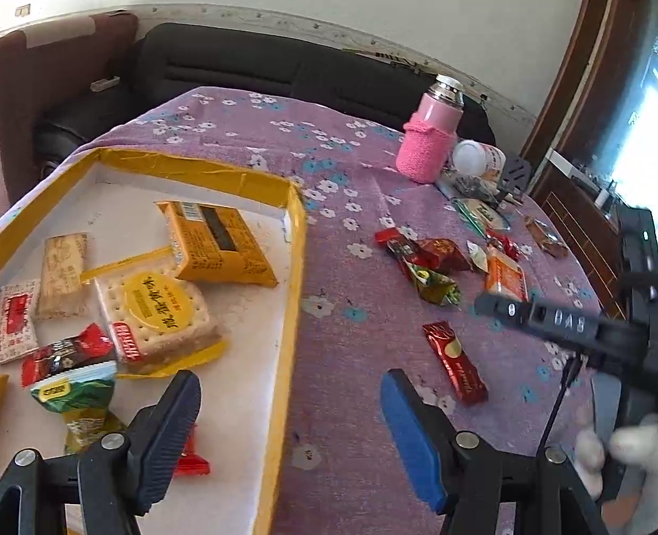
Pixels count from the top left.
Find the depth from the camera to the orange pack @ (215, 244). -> 22.9 cm
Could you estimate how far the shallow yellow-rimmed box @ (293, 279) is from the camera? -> 22.4 cm
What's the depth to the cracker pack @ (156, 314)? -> 18.1 cm
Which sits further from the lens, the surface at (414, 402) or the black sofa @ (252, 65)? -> the black sofa @ (252, 65)
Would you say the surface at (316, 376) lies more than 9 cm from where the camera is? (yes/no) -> yes
